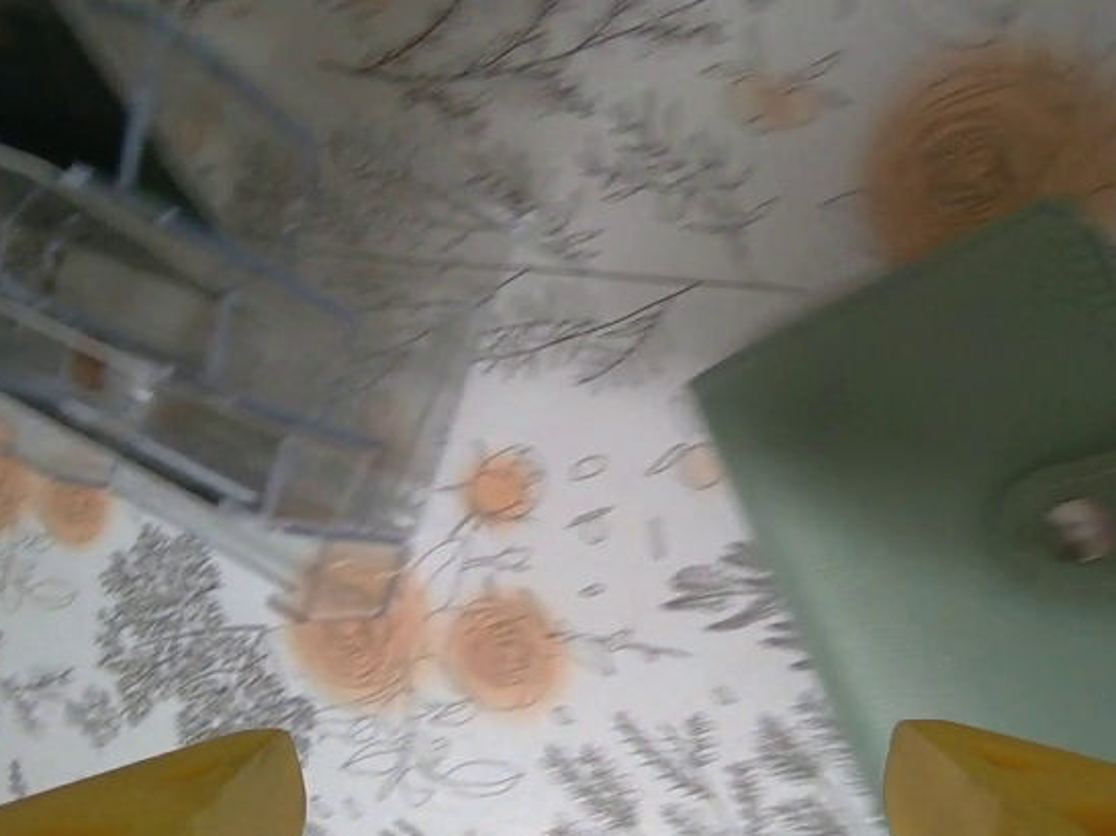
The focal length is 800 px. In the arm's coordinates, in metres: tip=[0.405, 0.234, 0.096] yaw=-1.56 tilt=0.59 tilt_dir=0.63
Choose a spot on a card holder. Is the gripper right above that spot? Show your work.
Card holder: at (947, 561)
Going straight down, the gripper lands at: (729, 636)
Offset right in the picture ≈ 0.042 m
Offset up in the picture ≈ 0.018 m
Picture right, in the arm's axes = (cos(yaw), sin(yaw)) = (cos(-1.56), sin(-1.56)) = (0.011, -1.000)
Picture up, in the arm's axes = (-sin(yaw), cos(yaw)) = (1.000, 0.011)
Move = offset right × picture right + offset up × picture up = 0.042 × (0.011, -1.000) + 0.018 × (1.000, 0.011) = (0.018, -0.042) m
Goal = tip + move = (0.405, 0.234) + (0.018, -0.042) = (0.423, 0.192) m
Distance to move = √(0.018² + (-0.042)²) = 0.046 m
Lined up (within 0.02 m)? 0.046 ≥ 0.02, so no
